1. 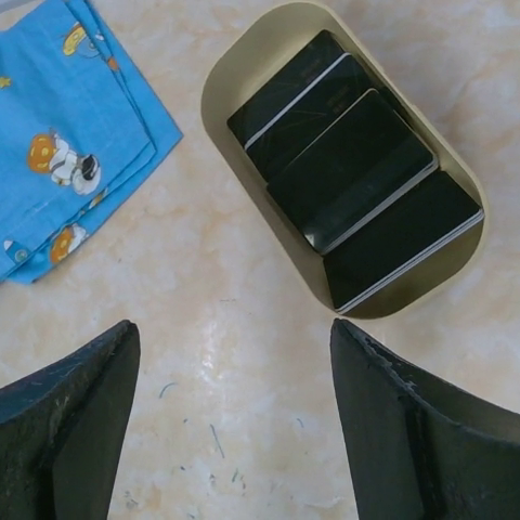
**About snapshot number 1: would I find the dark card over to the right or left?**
right

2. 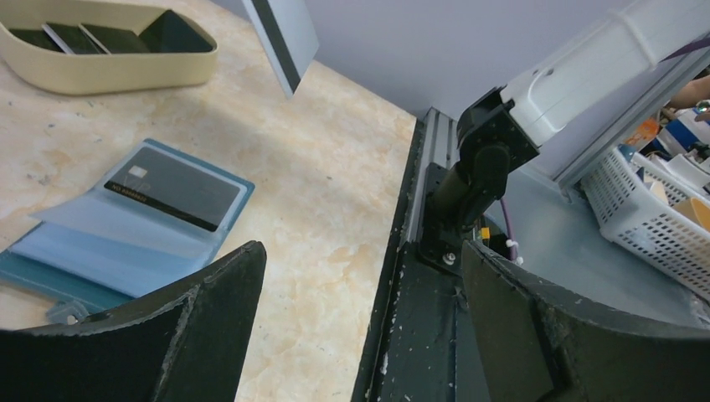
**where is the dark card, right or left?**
left

